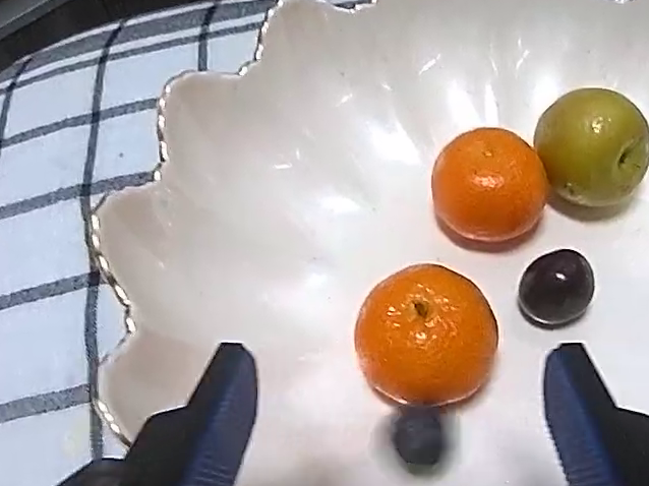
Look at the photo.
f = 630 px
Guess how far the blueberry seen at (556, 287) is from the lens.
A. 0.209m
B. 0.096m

A

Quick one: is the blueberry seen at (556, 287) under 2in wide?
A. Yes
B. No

A

